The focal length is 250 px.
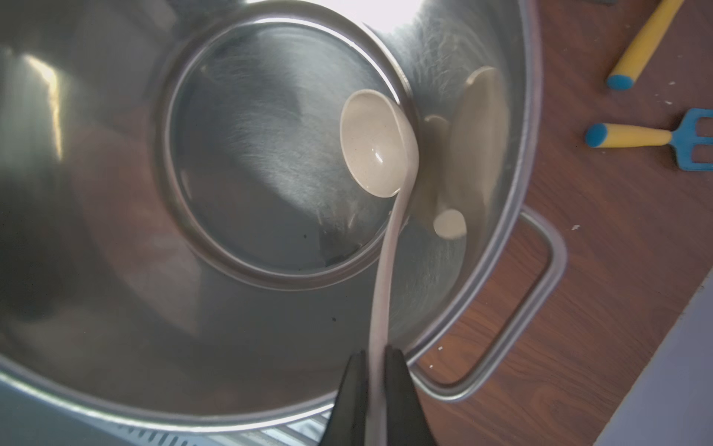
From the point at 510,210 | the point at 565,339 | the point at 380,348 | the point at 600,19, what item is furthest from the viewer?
the point at 565,339

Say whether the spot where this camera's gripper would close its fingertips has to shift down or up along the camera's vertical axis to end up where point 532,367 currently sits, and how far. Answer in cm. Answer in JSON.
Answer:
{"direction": "down", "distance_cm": 12.2}

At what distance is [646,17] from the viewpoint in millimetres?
282

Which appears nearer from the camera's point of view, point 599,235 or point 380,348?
point 380,348

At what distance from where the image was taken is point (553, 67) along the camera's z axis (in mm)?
278

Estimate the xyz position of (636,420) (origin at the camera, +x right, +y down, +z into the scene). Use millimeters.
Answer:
(364, 245, 331)

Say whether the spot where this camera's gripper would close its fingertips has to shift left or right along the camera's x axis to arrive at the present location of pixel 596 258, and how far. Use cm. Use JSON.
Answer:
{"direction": "right", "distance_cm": 29.0}

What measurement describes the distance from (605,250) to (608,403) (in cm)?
20.1

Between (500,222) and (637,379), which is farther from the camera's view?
(637,379)

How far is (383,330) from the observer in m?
0.095

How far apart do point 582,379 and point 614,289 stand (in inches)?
4.70

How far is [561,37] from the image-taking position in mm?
275

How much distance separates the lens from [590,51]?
28.0 centimetres

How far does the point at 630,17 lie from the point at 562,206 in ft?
0.680

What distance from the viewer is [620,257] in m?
0.319

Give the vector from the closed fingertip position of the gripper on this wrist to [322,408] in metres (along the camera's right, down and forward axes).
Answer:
(-0.024, 0.030, 0.023)

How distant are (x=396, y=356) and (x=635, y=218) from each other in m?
0.406

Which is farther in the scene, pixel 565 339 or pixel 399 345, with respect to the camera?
pixel 565 339

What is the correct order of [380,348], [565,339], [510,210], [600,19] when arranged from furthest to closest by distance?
[565,339] > [600,19] > [510,210] > [380,348]

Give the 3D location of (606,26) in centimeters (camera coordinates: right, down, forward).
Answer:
(27.2, -20.7, 27.9)

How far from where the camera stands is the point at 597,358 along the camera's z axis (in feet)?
1.087

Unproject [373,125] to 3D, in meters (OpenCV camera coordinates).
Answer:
(0.008, -0.067, 0.184)

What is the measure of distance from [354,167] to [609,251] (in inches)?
13.67

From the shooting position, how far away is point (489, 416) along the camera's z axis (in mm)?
322

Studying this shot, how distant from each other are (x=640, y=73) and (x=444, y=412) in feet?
1.462

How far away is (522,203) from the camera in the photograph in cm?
11.2

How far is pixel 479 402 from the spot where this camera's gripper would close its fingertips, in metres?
0.311
